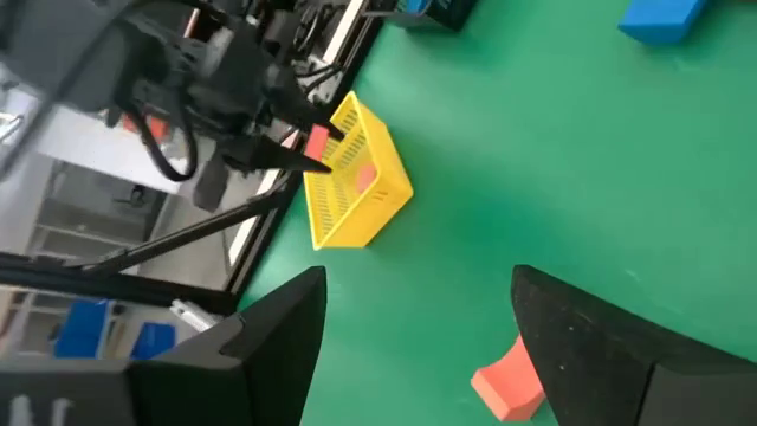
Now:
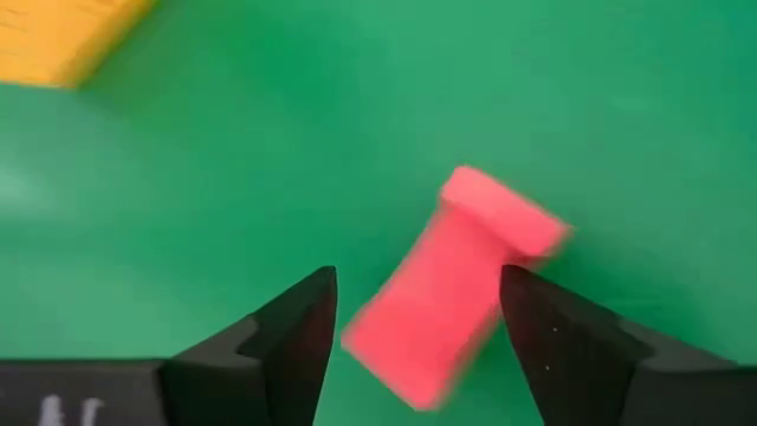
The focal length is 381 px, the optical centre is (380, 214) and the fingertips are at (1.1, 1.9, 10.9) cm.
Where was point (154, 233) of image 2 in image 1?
[392, 324]
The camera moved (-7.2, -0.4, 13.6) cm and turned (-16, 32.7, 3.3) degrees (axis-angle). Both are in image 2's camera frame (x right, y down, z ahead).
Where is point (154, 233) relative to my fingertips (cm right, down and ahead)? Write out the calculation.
Same point in image 1: (392, 324)
Lens distortion: small
With the camera's turn undone = (392, 324) rotated by (16, -32.7, -3.3) degrees = (160, 226)
Parallax in y = 226 − 233 = -7 px, too small to triangulate
Depth ≈ 17.9 cm
Right of the camera = (x − centre x) × depth ÷ focal length = (154 − 380) × 17.9 ÷ 381 = -10.6 cm
Down from the camera = (y − centre y) × depth ÷ focal length = (233 − 214) × 17.9 ÷ 381 = 0.9 cm
Offset = (right, down, depth) − fingertips = (-10.6, 0.9, 17.9) − (1.1, 1.9, 10.9) = (-11.7, -1.0, 7.0) cm
Between the fingers? no
